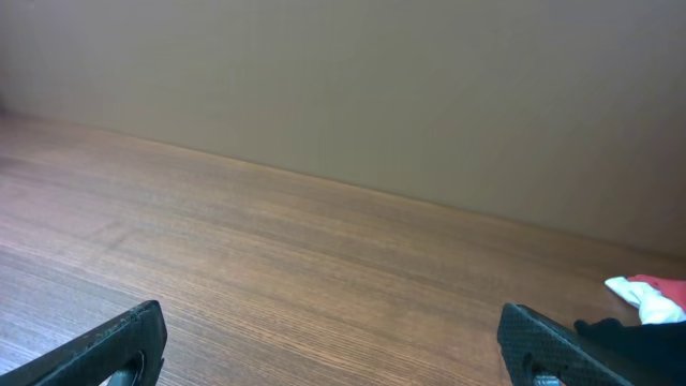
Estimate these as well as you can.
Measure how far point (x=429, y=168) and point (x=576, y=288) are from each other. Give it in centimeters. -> 27.1 centimeters
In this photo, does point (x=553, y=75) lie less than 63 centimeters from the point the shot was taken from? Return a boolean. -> true
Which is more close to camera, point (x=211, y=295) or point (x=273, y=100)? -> point (x=211, y=295)
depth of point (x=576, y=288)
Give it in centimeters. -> 43.4 centimeters
